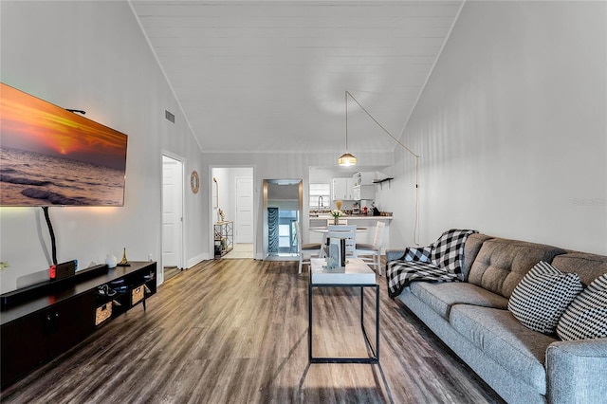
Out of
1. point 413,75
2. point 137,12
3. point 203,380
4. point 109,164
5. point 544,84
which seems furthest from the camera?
point 413,75

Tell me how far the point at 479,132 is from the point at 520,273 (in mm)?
1797

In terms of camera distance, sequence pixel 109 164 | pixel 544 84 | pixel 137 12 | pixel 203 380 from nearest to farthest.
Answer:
pixel 203 380, pixel 544 84, pixel 109 164, pixel 137 12

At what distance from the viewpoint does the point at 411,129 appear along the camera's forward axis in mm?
5406

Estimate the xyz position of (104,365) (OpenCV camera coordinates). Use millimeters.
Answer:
(-1520, 1252, 2158)

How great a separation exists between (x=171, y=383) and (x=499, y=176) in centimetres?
360

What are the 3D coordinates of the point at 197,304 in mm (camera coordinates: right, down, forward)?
(-1305, 1270, 3480)

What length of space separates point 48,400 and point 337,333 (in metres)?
2.14

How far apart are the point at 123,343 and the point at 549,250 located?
12.0 ft

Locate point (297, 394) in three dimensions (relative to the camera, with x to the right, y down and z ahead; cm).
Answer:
(-4, 125, 183)

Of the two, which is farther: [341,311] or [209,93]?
[209,93]

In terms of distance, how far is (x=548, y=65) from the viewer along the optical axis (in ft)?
7.95

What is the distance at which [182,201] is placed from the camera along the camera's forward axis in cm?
520

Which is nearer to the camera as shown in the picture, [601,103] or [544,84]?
[601,103]

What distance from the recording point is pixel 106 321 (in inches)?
102

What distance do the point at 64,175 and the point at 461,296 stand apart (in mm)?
3556

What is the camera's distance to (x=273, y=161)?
6.47m

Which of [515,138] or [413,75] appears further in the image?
[413,75]

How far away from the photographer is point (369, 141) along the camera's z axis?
622cm

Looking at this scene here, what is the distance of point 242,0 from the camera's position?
11.9 feet

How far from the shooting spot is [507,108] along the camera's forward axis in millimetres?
2922

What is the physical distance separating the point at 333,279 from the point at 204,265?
4.20 meters

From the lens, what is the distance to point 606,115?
1.96 metres
